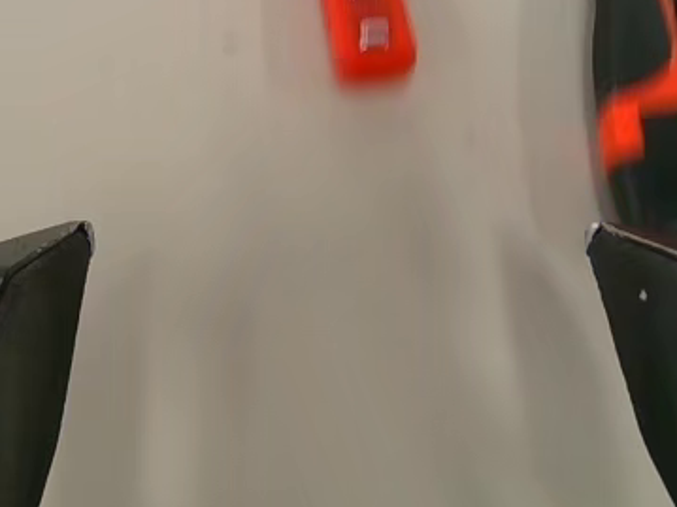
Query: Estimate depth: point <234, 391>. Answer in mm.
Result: 135 mm
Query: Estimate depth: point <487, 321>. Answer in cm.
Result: 14.4 cm
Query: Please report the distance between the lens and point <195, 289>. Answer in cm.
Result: 14.0 cm
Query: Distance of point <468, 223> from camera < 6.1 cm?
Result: no
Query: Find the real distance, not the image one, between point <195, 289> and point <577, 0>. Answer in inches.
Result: 4.2 in
